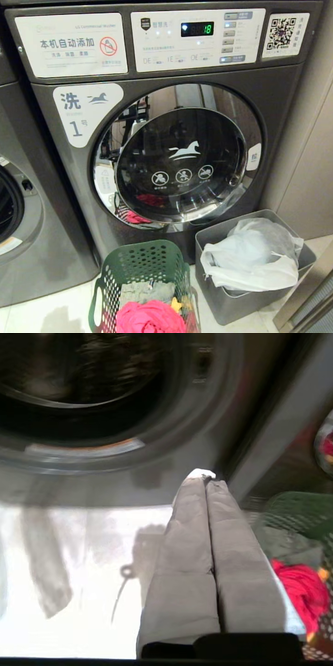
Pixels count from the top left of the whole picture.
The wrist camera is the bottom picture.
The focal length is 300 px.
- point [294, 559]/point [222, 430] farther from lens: point [294, 559]
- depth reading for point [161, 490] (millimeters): 802
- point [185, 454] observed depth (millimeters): 615
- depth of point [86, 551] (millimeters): 913
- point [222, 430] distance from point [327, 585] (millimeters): 544
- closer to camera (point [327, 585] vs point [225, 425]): point [225, 425]
